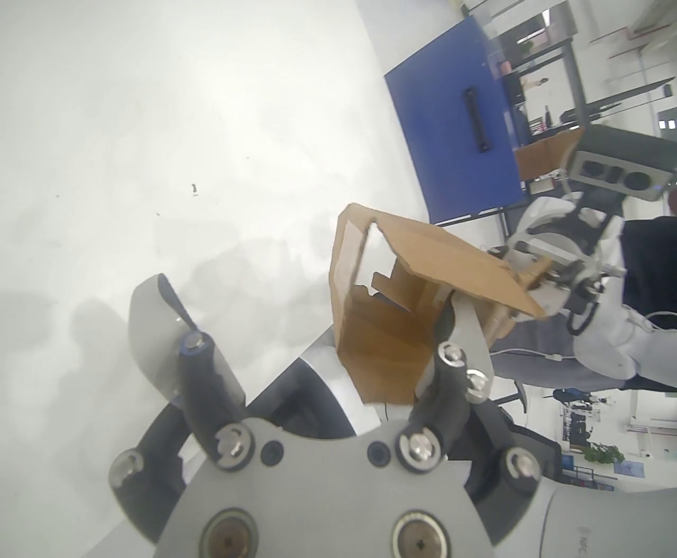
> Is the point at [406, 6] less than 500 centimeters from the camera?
Yep
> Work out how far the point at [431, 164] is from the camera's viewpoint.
~59 centimeters
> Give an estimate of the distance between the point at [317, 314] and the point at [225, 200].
~17 centimeters
